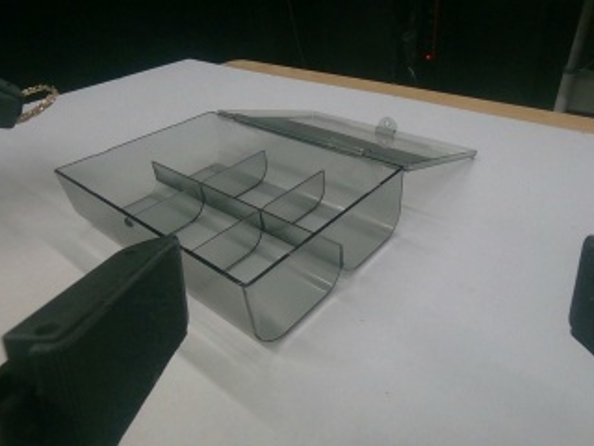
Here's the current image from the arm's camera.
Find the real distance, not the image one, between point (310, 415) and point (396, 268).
0.097 meters.
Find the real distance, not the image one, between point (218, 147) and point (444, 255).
0.212 meters.
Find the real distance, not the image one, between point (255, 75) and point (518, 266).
0.483 meters.
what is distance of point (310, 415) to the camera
0.161 meters.
